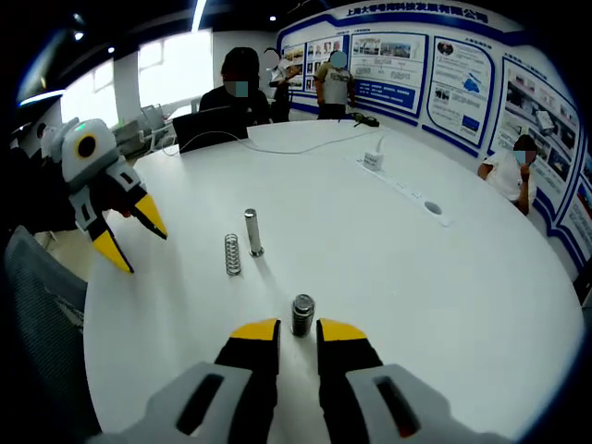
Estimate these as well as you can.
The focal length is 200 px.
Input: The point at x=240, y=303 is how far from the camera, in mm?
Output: 169 mm
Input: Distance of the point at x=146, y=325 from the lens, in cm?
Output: 13.4 cm
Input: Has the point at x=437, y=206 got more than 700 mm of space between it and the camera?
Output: No
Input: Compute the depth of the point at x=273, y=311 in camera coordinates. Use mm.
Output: 166 mm
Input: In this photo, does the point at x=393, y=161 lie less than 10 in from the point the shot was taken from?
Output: No
